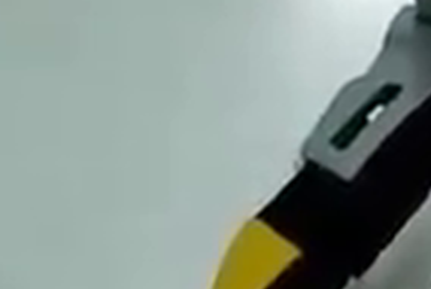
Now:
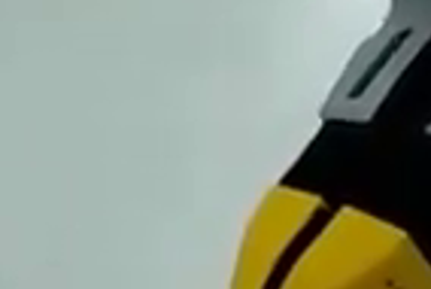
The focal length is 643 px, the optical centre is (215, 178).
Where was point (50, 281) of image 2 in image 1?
[45, 271]
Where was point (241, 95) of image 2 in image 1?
[241, 115]
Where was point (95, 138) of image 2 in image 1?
[96, 137]
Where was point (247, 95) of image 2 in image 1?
[247, 115]
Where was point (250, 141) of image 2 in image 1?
[249, 159]
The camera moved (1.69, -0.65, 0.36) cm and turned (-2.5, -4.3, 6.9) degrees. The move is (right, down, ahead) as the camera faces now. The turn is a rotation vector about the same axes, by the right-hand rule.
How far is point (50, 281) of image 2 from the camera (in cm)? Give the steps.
Same point in image 1: (45, 271)
Lens distortion: too large to triangulate
Depth ≈ 19.7 cm
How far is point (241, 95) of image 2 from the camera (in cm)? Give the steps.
Same point in image 1: (241, 115)
Lens distortion: small
Corrected for the turn = (241, 115) rotated by (2.5, 4.3, -6.9) degrees = (280, 81)
Shift in x = 280 - 241 = 39 px
Pixels from centre = 280 - 215 = 65 px
Depth = (focal length · move right - pixels from centre · move ahead) / shift = (643 · 1.69 - 65 · 0.36) / 39 = (1086.67 - 23.4) / 39 = 1063.27 / 39 = 27.3 cm
